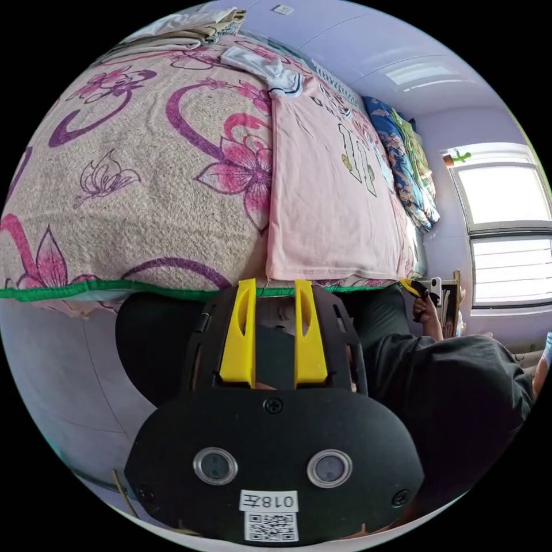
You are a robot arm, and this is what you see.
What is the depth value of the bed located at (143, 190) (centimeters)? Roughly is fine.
12
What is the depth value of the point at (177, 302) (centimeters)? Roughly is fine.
19
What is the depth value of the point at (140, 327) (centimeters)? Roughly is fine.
15
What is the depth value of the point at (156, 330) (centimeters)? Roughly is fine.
16
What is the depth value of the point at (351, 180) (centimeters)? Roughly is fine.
38
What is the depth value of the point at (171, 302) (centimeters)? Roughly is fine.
18
